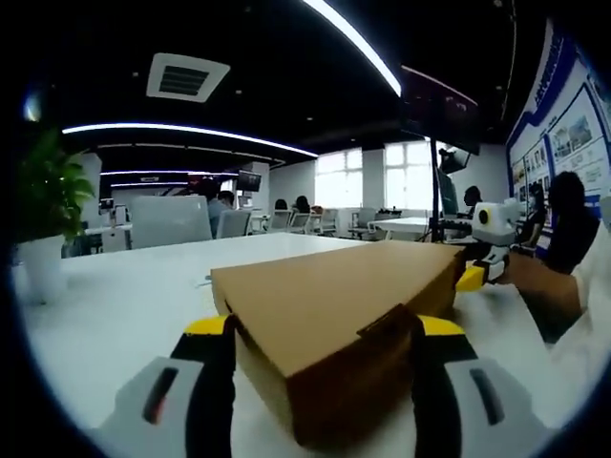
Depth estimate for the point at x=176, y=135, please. 3.22 m
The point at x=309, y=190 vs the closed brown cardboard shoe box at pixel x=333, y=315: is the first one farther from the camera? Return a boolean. True
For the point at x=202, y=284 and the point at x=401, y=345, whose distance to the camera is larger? The point at x=202, y=284
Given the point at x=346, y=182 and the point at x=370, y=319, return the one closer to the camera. The point at x=370, y=319
